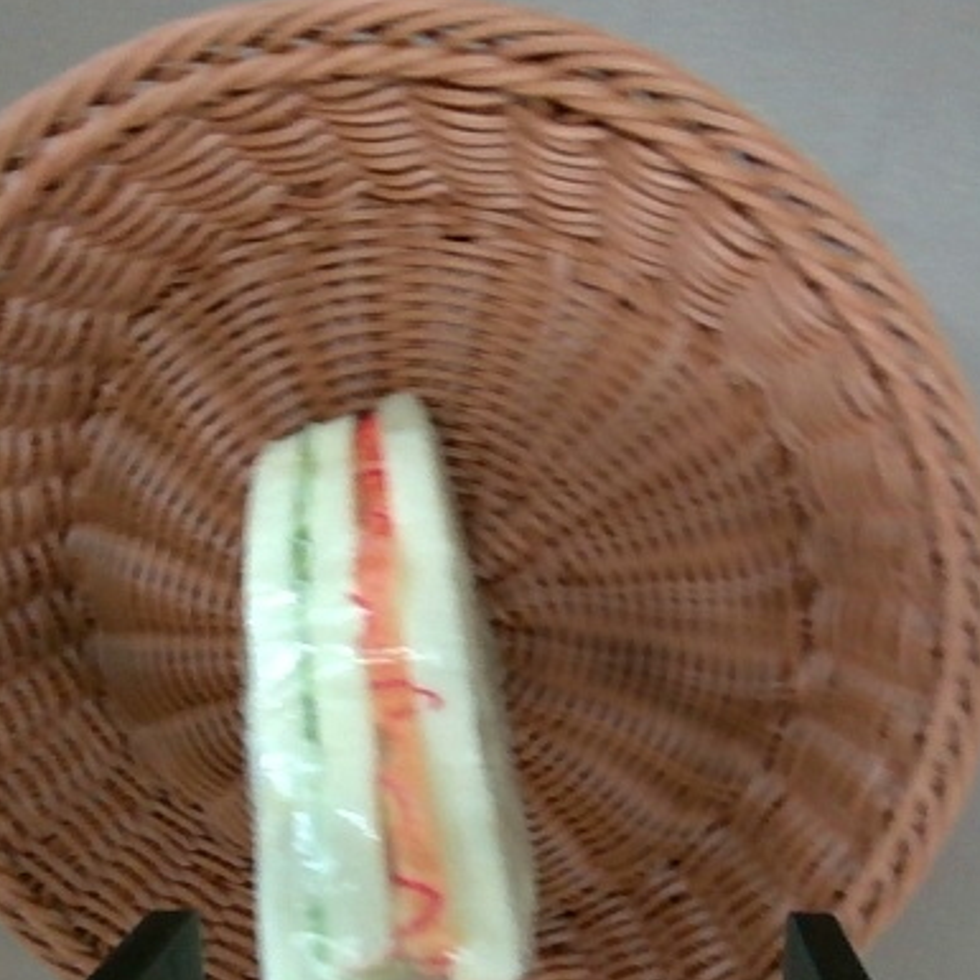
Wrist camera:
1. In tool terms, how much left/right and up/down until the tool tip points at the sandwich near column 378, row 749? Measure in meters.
Left by 0.029 meters and up by 0.015 meters.
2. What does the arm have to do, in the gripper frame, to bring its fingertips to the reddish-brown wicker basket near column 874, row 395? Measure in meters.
Right by 0.081 meters, up by 0.090 meters and forward by 0.077 meters.
